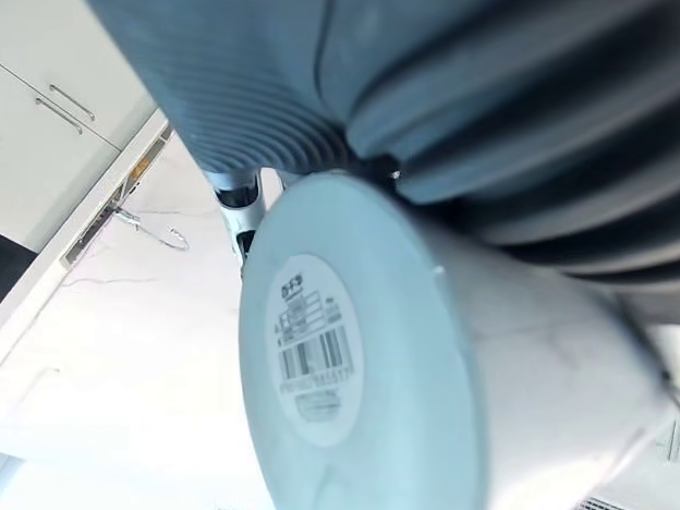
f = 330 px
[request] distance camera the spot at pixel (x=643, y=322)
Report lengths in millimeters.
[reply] About 64 mm from the camera.
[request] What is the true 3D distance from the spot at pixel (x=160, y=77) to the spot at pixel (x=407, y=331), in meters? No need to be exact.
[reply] I'd say 0.07 m.
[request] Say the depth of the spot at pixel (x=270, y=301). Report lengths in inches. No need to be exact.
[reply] That's 3 in.
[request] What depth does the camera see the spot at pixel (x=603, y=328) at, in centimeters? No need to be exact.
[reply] The depth is 6 cm.
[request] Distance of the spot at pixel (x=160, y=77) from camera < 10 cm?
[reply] yes
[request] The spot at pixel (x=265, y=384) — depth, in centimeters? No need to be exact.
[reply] It's 9 cm away.
